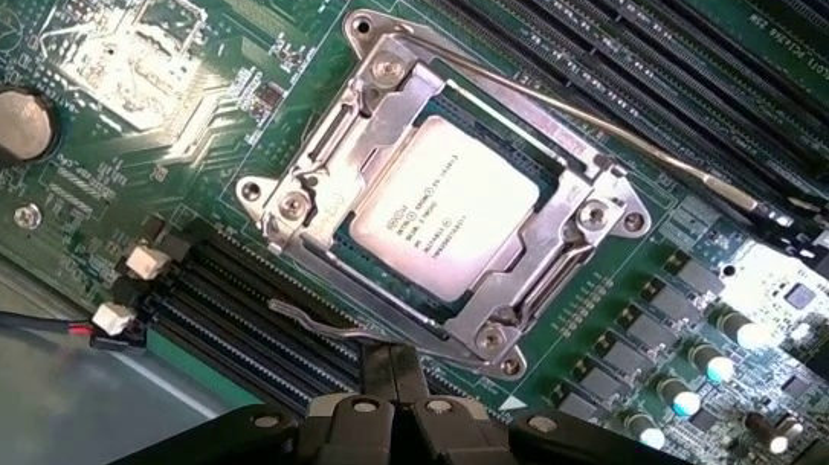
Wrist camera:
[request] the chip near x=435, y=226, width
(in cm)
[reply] The chip near x=435, y=226: about 3.7 cm.
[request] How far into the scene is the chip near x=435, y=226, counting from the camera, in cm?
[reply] Somewhere near 16.6 cm.
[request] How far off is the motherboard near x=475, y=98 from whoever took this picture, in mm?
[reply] 160 mm.
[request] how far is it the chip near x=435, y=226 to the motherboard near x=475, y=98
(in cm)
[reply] Looks like 3.6 cm.
